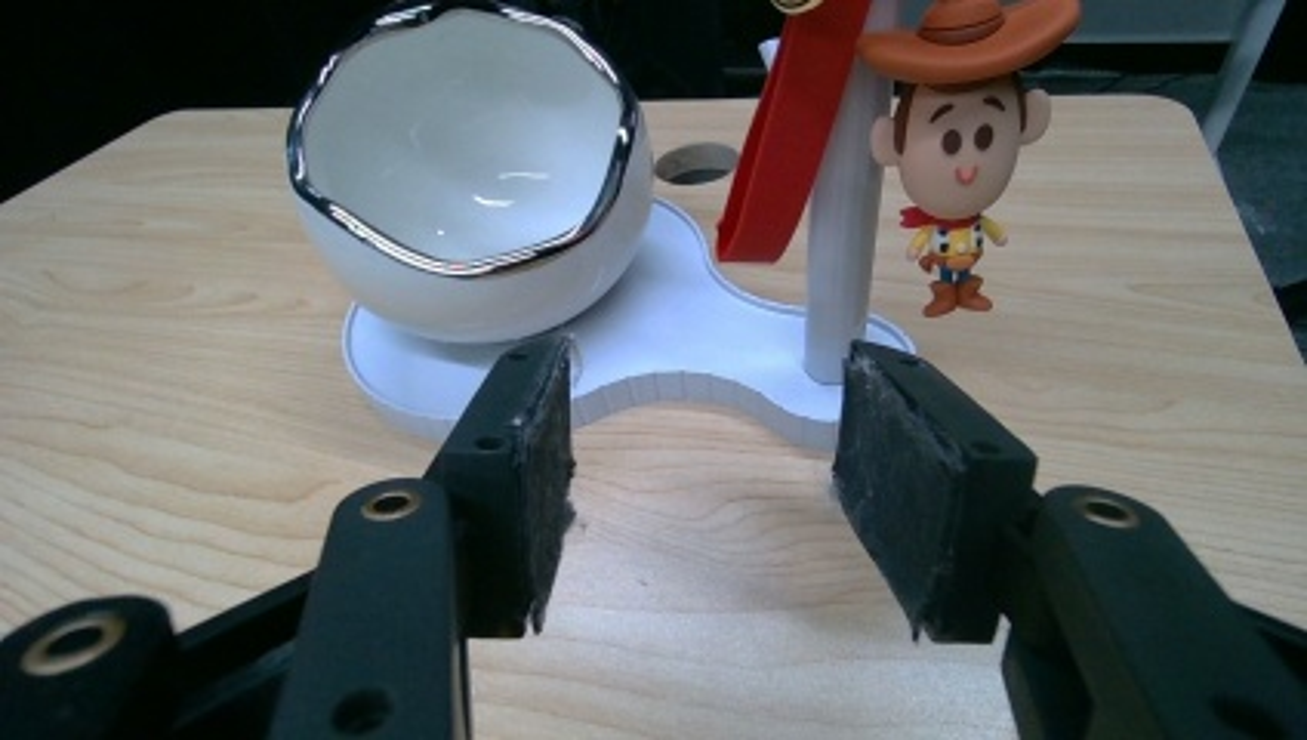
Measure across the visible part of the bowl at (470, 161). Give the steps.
Physical size ≈ 12.5 cm
Edge pixels: (291, 172), (648, 172)
Apparent size = 648 - 291 = 357 px
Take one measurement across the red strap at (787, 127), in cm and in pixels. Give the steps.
Physical size ≈ 1.6 cm
Edge pixels: (756, 117), (823, 140)
Apparent size = √((823 - 756)² + (140 - 117)²) = 71 px
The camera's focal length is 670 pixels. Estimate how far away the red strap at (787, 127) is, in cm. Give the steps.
Distance = focal length · physical size / apparent size = 670 · 1.6 / 71 = 15.1 cm
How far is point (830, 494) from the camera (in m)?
0.22
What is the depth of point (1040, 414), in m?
0.23
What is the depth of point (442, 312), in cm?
23.1
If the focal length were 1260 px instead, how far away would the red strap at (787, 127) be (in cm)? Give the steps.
Distance = focal length · physical size / apparent size = 1260 · 1.6 / 71 = 28.4 cm
